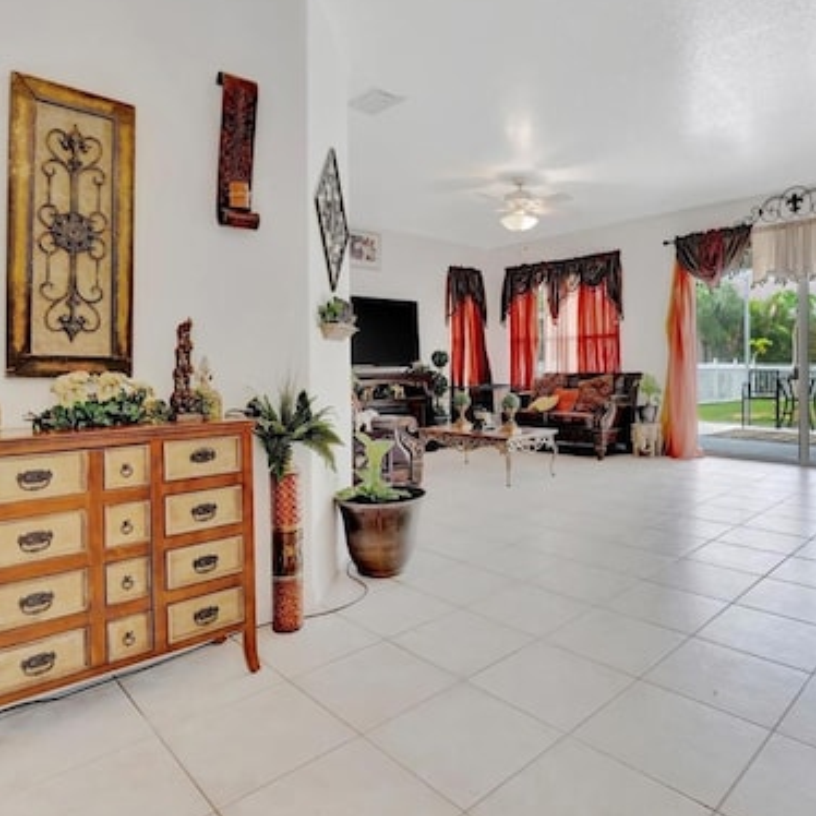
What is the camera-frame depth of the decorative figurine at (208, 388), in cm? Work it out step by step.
Edge pixels: (202, 357), (220, 419)
True size across the line of sight ≈ 24.7 cm
Size in the image = √((220 - 202)² + (419 - 357)²) = 65 px
Focal length ≈ 600 px
Depth = focal length × true size / size in the image = 600 × 24.7 / 65 = 228.0 cm
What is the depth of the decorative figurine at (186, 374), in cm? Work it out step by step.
Edge pixels: (178, 323), (188, 416)
True size across the line of sight ≈ 34.5 cm
Size in the image = √((188 - 178)² + (416 - 323)²) = 94 px
Depth = focal length × true size / size in the image = 600 × 34.5 / 94 = 220.2 cm
